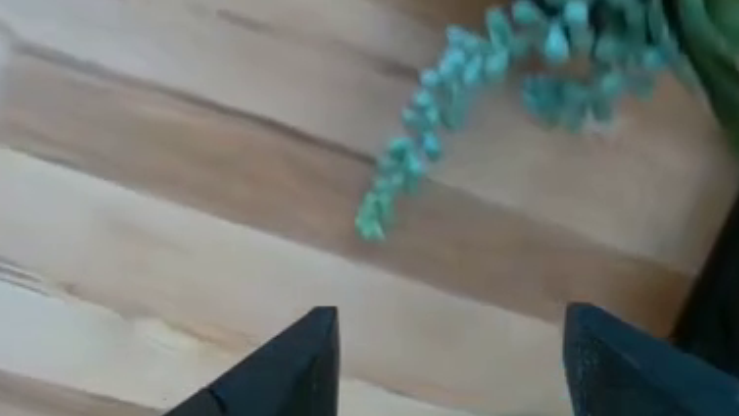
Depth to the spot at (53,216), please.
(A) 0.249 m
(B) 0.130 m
A
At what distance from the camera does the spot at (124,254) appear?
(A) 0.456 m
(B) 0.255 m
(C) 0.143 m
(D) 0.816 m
B
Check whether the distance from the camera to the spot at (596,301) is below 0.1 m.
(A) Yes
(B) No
B
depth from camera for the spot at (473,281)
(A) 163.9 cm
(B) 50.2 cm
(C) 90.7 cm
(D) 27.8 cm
D
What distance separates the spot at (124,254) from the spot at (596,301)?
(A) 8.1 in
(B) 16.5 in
A
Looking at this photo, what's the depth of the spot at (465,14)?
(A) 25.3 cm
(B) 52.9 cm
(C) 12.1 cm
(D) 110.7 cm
A
